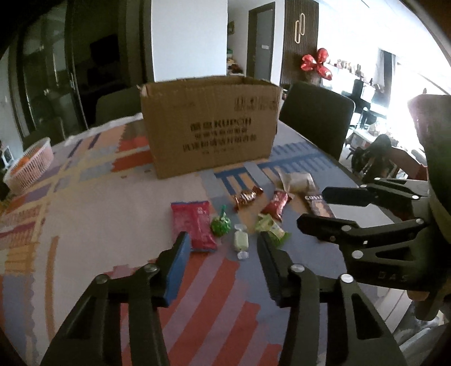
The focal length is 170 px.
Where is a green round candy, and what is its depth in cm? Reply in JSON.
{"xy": [220, 223], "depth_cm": 20.9}
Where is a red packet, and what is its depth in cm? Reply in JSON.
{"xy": [194, 225], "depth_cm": 21.3}
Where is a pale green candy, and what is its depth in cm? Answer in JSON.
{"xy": [240, 242], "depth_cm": 20.2}
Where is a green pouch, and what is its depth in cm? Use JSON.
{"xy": [270, 226], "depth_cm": 21.7}
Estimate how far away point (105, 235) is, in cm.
21.0
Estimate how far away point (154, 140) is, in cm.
24.1
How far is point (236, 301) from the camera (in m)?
0.159
